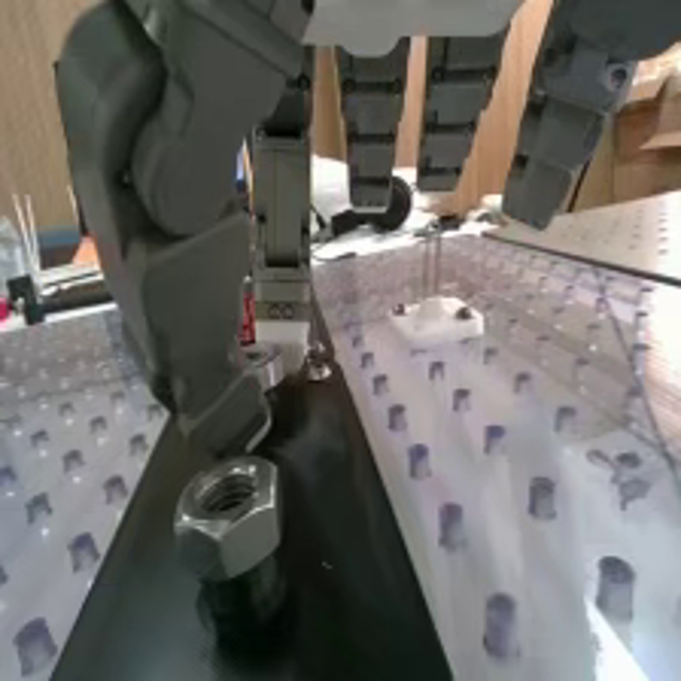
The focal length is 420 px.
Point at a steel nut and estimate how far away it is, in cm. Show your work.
Pixel: (229, 515)
Endpoints: (177, 518), (278, 518)
Apparent size = 278 − 177 = 101 px
Real size ≈ 1.8 cm
Distance from the camera = focal length × real size / apparent size = 420 × 1.8 / 101 = 7.5 cm
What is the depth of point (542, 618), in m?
0.078
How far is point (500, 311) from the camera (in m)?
0.220
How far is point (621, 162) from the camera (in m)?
2.779
